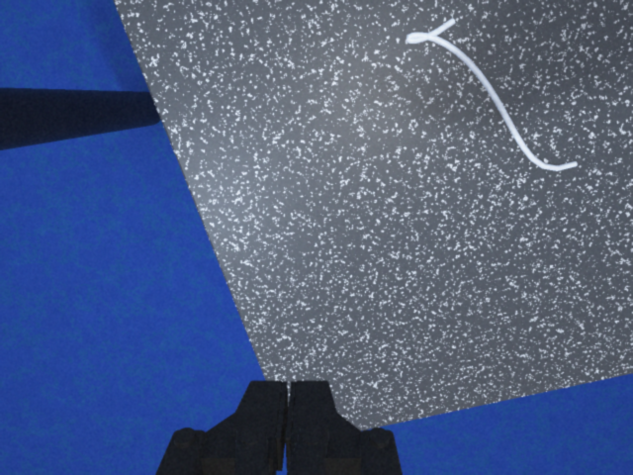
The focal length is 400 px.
**what is distance of point (55, 435) to the camera
A rough figure will do.**
The depth is 1509 mm.

**I want to know how far point (42, 60) is from the camera. A rough figure will do.**
1075 mm.

**Could you check if point (38, 283) is closer to the camera than 600 mm? True or false?**
False.

**Which is closer to the camera if you compare point (443, 251) and point (8, 283)?**
The nearer one is point (443, 251).

**Is point (429, 304) or is point (17, 168) the farther one from the camera?**
Point (17, 168) is the farther one.

**How far is it from point (8, 283) over to point (42, 60)? A rough figure will do.**
It's about 713 mm.

